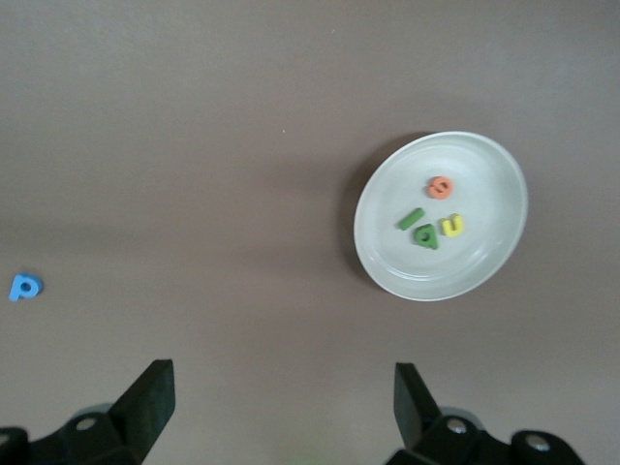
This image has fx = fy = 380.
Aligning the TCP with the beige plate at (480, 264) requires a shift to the right.
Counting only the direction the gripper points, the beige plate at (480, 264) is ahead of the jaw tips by 11.3 inches.
